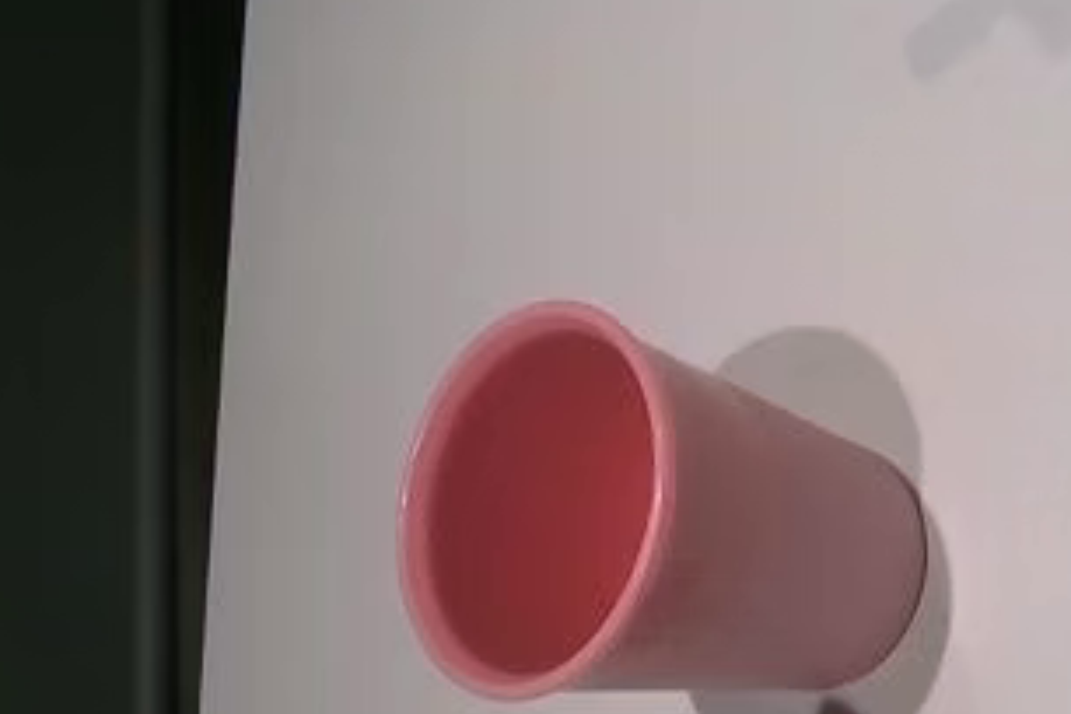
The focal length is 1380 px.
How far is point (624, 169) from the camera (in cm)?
35.7
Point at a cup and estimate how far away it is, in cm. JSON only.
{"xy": [670, 547], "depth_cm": 20.8}
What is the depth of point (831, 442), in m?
0.257
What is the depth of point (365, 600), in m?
0.410
